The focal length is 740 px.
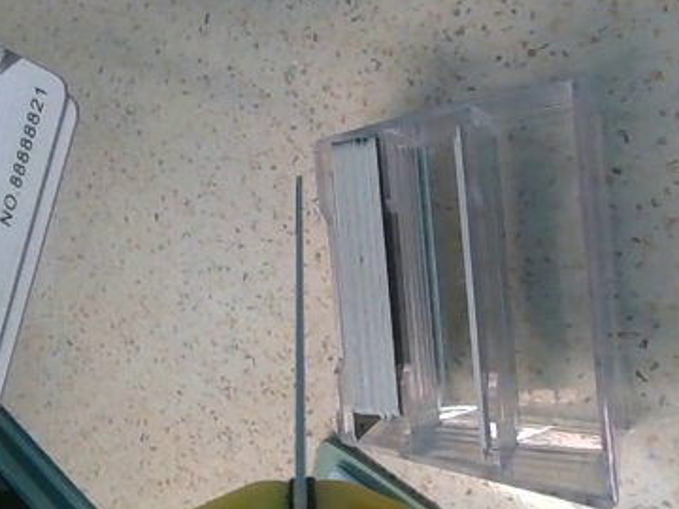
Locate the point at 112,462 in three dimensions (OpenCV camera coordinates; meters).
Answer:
(-0.135, 0.123, 0.430)

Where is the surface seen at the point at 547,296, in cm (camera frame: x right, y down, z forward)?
(6.9, 1.4, 24.9)

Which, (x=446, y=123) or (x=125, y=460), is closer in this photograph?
(x=446, y=123)

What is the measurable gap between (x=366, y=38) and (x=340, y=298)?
11.5 cm

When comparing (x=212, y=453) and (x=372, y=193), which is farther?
(x=212, y=453)

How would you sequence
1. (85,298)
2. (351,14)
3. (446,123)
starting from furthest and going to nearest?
(85,298)
(351,14)
(446,123)

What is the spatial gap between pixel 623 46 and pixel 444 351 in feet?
0.396

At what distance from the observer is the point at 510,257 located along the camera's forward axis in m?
0.257

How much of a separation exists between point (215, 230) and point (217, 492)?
0.131m

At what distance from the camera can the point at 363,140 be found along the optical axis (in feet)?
0.738

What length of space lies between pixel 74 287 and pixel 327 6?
246 mm

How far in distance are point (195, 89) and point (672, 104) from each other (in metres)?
0.220

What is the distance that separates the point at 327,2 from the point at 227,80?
2.64 inches

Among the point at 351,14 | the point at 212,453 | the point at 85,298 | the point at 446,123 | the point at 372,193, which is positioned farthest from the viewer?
the point at 85,298

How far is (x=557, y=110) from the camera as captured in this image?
0.244m

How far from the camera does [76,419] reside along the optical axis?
0.453 metres

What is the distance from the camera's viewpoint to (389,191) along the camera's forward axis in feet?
0.736

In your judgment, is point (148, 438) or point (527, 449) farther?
point (148, 438)

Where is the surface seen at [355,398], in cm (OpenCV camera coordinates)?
(0.5, 4.5, 23.1)

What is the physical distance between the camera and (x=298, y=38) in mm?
313

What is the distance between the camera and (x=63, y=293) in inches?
17.87

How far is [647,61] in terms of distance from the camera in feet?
0.736

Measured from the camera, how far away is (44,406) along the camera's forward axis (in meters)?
0.479
